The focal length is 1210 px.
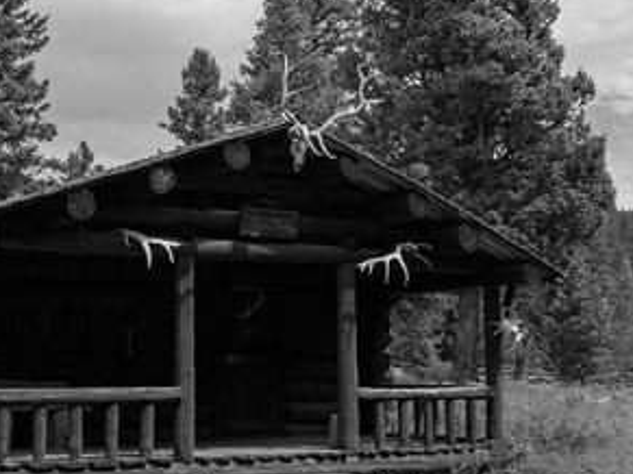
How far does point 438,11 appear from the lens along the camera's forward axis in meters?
31.9

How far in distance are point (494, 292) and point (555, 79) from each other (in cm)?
1462

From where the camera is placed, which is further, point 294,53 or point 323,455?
point 294,53

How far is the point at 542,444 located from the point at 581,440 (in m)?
0.68

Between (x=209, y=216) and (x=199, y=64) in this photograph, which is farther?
(x=199, y=64)

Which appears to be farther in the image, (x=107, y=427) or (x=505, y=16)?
(x=505, y=16)

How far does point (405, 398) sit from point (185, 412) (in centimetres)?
376

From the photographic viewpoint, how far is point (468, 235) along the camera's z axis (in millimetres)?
17374

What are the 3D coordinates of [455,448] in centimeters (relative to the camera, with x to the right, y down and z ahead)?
(196, 301, 1763)

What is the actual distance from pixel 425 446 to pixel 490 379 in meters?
1.82

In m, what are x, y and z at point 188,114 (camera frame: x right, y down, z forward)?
(-4.70, -4.51, 43.91)

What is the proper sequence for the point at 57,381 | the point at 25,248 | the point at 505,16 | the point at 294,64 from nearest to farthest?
the point at 25,248, the point at 57,381, the point at 505,16, the point at 294,64

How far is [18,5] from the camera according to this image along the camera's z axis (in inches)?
1686

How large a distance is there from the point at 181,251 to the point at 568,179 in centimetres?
1911

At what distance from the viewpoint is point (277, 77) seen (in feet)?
131

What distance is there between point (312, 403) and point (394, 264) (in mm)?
3120

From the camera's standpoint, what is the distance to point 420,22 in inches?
1268

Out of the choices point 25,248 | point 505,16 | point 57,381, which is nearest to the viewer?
point 25,248

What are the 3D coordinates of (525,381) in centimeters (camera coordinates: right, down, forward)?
(637, 442, 3815)

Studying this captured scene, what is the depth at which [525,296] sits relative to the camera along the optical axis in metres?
46.1

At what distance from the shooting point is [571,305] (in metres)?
53.6

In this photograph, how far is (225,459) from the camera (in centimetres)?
1531

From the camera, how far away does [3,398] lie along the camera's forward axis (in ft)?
45.7
